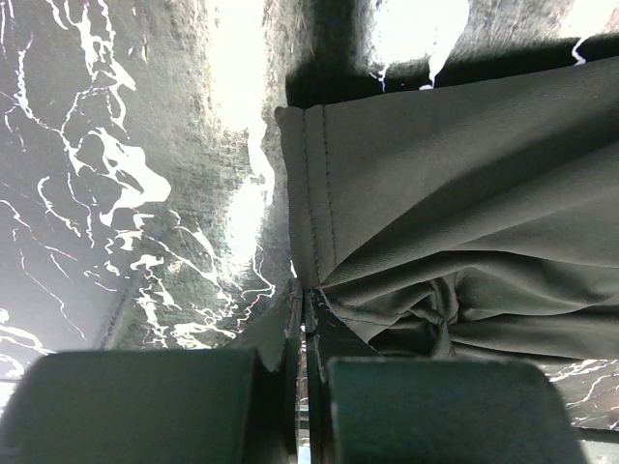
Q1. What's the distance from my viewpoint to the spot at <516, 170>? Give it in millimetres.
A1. roughly 132 millimetres

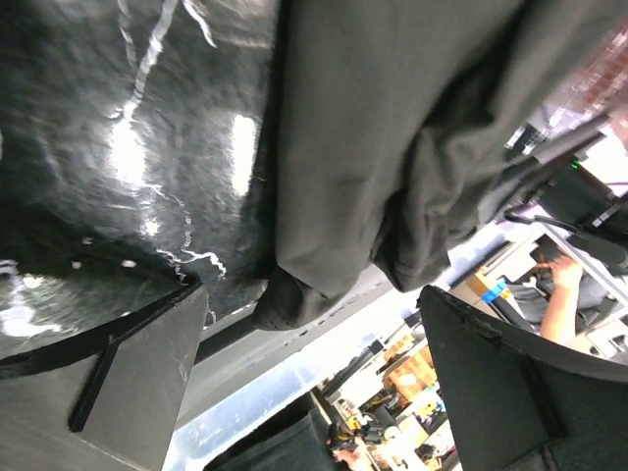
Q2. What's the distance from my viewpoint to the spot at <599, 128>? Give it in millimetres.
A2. roughly 461 millimetres

